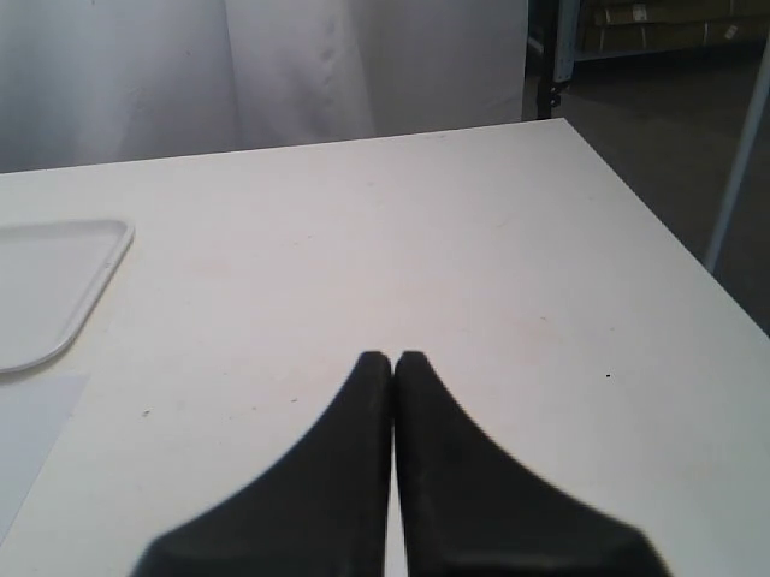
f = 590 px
Measured from the camera, the paper at (39, 403) is 367 mm away.
To grasp the paper at (39, 403), the jaws have to slide left.
